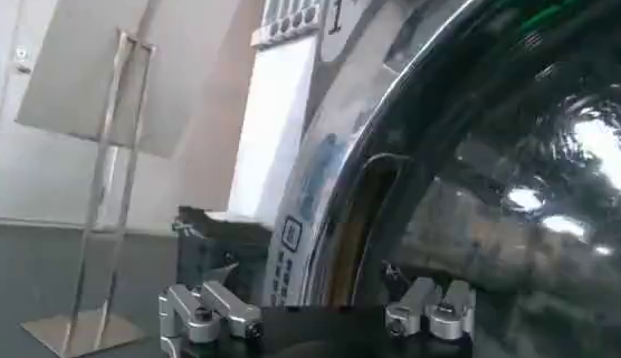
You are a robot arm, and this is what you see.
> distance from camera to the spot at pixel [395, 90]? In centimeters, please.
21.9 cm
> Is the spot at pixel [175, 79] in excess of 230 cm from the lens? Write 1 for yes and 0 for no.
0
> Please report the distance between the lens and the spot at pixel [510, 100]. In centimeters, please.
22.9 cm
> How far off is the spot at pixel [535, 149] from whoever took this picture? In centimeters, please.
22.8 cm
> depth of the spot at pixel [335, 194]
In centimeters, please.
23.1 cm
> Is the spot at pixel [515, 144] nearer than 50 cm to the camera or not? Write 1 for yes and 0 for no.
1
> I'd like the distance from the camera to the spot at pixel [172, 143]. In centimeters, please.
145.8 cm
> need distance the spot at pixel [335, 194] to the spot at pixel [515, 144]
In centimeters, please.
11.6 cm
